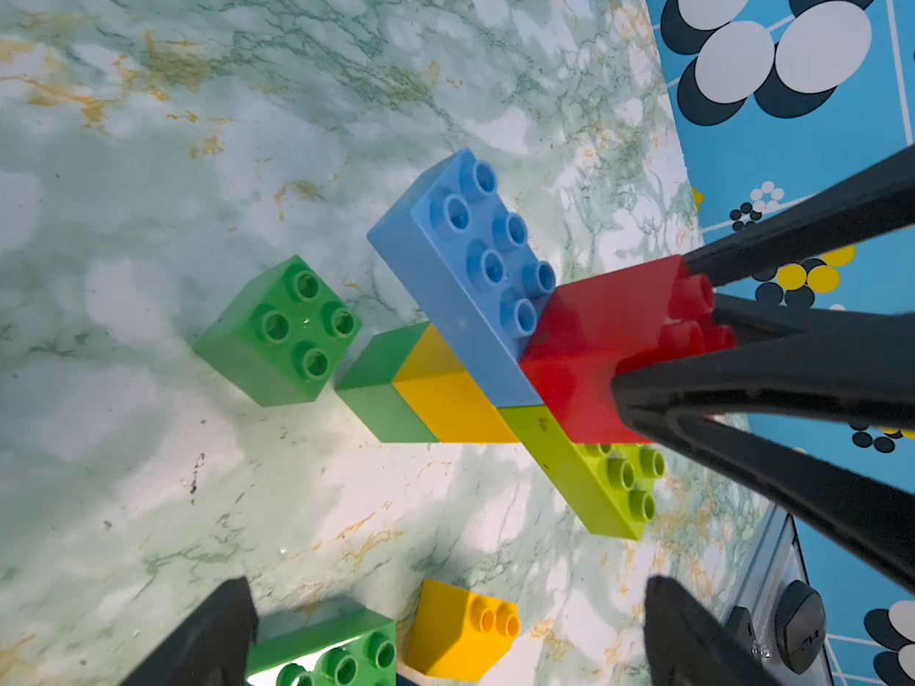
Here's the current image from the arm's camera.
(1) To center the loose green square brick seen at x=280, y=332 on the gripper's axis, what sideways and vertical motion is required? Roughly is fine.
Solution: left 47mm, up 21mm
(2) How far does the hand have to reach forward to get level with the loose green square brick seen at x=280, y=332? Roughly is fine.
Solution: 69mm
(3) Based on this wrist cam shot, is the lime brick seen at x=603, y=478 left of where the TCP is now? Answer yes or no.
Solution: no
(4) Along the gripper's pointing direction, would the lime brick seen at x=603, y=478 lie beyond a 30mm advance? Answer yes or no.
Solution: yes
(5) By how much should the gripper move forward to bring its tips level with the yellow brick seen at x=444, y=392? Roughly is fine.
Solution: 71mm
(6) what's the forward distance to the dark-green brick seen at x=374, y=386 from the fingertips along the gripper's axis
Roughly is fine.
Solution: 90mm
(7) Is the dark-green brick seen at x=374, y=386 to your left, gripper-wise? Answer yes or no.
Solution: yes
